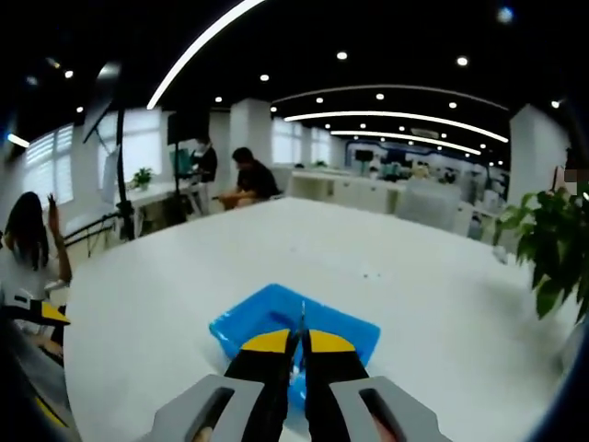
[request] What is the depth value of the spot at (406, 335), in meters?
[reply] 0.237 meters.
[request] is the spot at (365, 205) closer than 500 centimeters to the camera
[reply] Yes.
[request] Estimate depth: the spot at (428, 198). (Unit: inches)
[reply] 46.5 inches.
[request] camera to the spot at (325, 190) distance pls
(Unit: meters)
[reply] 3.476 meters.
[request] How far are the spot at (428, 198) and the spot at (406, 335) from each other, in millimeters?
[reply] 1304 millimeters.
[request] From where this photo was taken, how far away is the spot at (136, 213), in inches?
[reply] 56.6 inches.
